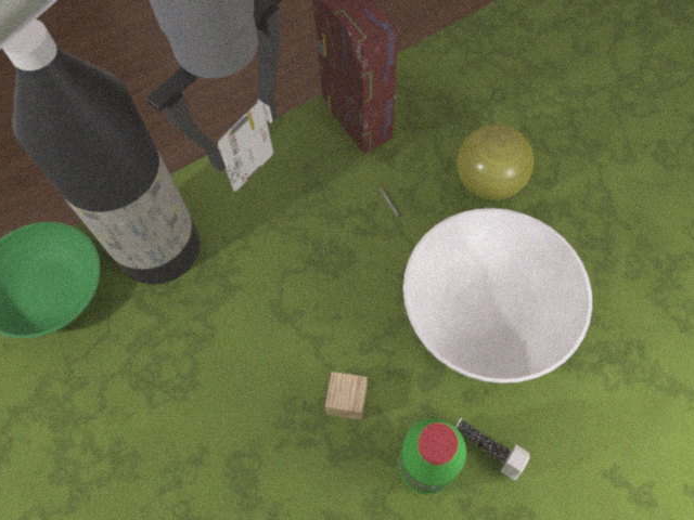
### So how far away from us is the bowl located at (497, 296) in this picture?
68.4 centimeters

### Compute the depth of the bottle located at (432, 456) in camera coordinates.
50.7 centimeters

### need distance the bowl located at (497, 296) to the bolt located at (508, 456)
16.3 centimeters

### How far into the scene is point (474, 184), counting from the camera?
69.6 centimeters

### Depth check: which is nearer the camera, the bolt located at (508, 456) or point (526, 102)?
the bolt located at (508, 456)

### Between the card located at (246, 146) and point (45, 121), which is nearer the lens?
point (45, 121)

